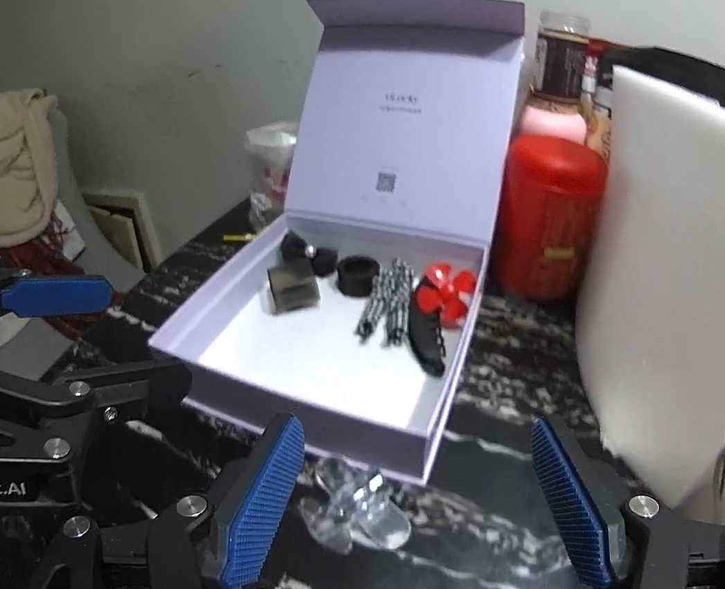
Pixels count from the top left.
Is the open lilac box at pixel x=316, y=408 out past 0.6 m from the camera? (yes/no)
No
How much deeper does point x=526, y=405 sit in the image than point x=631, y=334 (meters)? Digits only.
0.053
Which one's further back, point x=401, y=349 or point x=527, y=572?
point x=401, y=349
Any idea how far the open lilac box at pixel x=316, y=408 is from point x=631, y=334 (meters)? Digits only.
0.221
Do you think point x=716, y=417 or point x=345, y=23 is closer to the camera?
point x=716, y=417
